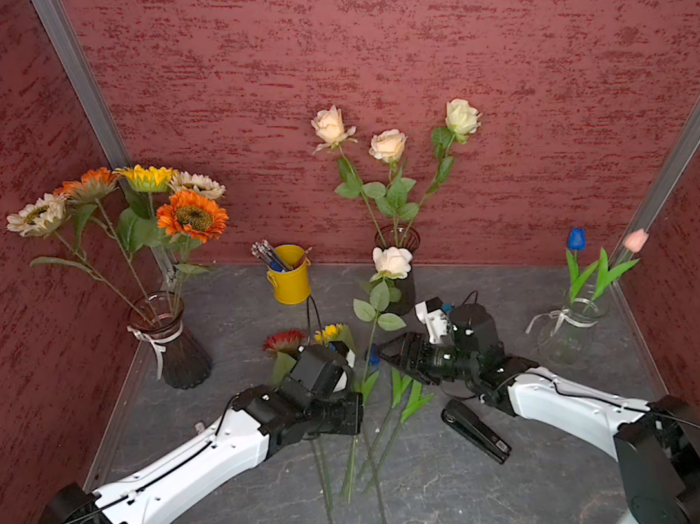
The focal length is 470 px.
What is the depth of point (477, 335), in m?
0.685
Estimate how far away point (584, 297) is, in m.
0.970
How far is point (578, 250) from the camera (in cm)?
90.1
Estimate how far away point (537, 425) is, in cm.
95.8
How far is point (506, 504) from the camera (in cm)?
85.7
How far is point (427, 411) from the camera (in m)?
0.974
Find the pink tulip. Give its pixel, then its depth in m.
(608, 272), 0.920 m
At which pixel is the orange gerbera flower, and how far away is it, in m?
(95, 184), 0.746 m
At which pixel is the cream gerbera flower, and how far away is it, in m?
(183, 180), 0.798 m
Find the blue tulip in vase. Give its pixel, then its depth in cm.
(576, 236), 88.2 cm
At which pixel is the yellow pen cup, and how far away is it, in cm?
(292, 286), 110.8 cm
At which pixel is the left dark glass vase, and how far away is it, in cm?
(157, 316), 90.5 cm
